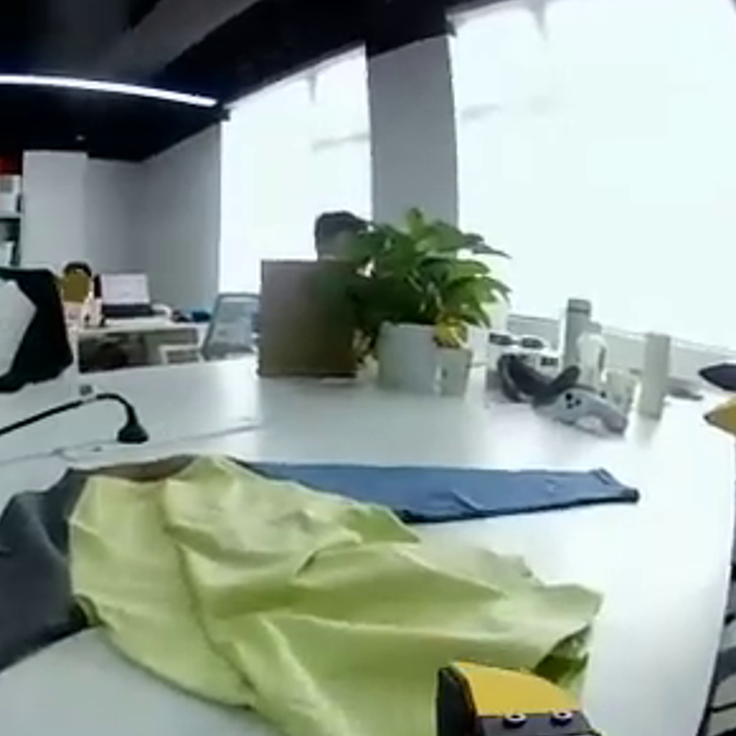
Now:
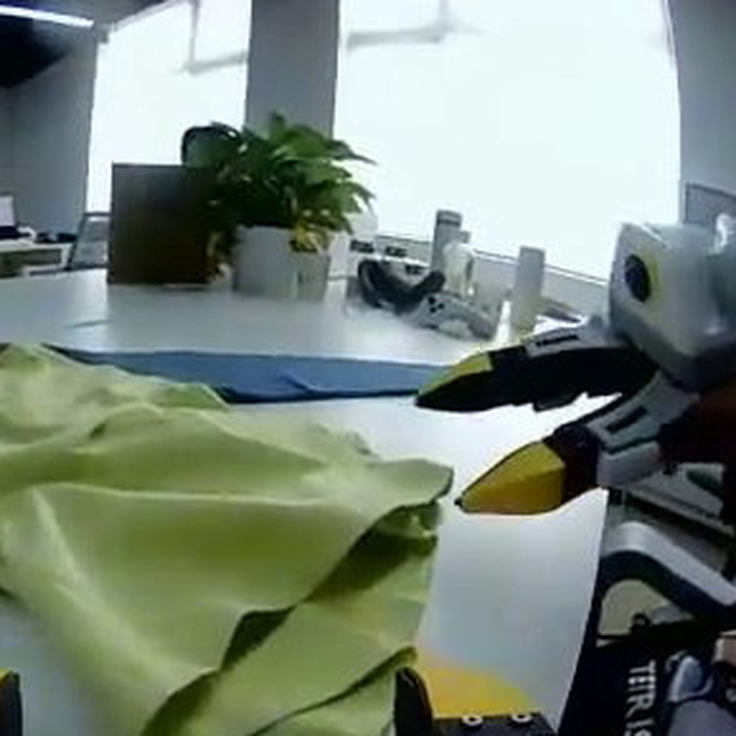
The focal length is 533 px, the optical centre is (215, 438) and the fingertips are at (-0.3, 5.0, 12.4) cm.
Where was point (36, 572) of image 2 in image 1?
[288, 698]
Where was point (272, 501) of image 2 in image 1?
[467, 635]
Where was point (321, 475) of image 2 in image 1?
[499, 605]
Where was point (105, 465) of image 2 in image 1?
[318, 595]
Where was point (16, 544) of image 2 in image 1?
[261, 671]
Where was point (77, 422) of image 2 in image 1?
[289, 552]
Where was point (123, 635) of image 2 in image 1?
out of view
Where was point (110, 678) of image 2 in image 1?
out of view
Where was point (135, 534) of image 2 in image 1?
[359, 662]
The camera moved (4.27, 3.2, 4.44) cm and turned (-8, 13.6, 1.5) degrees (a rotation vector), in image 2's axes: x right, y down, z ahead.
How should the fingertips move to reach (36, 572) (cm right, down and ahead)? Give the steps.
Same point in image 1: (288, 698)
Lens distortion: too large to triangulate
Estimated depth ≈ 17.0 cm
Right of the camera ≈ -6.1 cm
Down from the camera ≈ 4.6 cm
Offset = (right, down, depth) - fingertips = (-6.1, 4.6, 17.0) - (-0.3, 5.0, 12.4) = (-5.8, -0.4, 4.6) cm
If I closed now, would that point be between the fingertips? no
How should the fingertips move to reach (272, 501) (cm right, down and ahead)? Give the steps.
Same point in image 1: (467, 635)
Lens distortion: too large to triangulate
Estimated depth ≈ 19.4 cm
Right of the camera = (x - centre x) * depth / focal length = (272 - 215) * 19.4 / 533 = 2.1 cm
Down from the camera = (y - centre y) * depth / focal length = (501 - 438) * 19.4 / 533 = 2.3 cm
Offset = (right, down, depth) - fingertips = (2.1, 2.3, 19.4) - (-0.3, 5.0, 12.4) = (2.4, -2.7, 7.0) cm
If I closed now, would that point be between the fingertips? no
